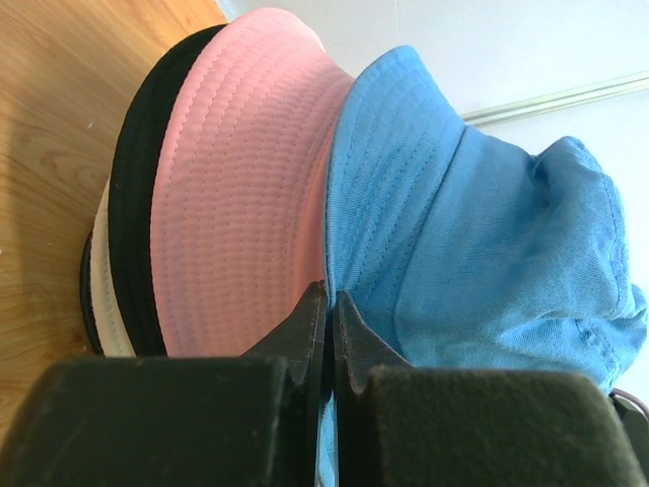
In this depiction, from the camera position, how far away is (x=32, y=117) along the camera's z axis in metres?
0.203

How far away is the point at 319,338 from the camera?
0.096 metres

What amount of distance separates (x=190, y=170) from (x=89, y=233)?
11.6 centimetres

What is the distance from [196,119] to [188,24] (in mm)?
331

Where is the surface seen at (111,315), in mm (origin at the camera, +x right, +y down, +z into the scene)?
(-89, 28, 160)

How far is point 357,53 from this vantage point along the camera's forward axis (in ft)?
2.243

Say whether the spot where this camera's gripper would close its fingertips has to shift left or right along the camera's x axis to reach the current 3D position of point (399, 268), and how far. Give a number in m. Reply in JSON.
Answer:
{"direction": "right", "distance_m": 0.027}

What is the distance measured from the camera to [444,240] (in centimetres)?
15.5

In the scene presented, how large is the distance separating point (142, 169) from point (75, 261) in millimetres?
92

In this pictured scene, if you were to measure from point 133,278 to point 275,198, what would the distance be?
0.064 metres

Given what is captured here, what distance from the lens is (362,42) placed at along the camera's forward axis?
661mm

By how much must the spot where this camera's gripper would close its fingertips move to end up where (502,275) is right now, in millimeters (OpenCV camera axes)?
(67, -8, 2)

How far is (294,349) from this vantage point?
0.087 meters

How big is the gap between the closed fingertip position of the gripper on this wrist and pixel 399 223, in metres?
0.039

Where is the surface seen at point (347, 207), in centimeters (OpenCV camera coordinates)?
(0.6, -1.4, 14.1)

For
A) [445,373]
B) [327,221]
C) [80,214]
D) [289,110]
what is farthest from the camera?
[80,214]

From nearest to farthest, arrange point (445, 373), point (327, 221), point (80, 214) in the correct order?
point (445, 373), point (327, 221), point (80, 214)

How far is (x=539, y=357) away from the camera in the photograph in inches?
5.89

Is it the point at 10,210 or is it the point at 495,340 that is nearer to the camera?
the point at 495,340

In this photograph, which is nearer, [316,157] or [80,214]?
[316,157]

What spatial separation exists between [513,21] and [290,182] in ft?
2.332

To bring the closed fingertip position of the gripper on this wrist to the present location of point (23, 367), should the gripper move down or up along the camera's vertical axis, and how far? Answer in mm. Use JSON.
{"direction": "down", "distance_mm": 35}

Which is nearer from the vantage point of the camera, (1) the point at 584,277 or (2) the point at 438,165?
(1) the point at 584,277

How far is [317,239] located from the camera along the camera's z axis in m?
0.141

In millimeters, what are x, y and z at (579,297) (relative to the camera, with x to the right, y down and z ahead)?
(92, 19, 145)

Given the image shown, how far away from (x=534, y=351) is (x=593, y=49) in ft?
2.881

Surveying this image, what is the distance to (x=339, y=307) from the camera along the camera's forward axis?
0.119 metres
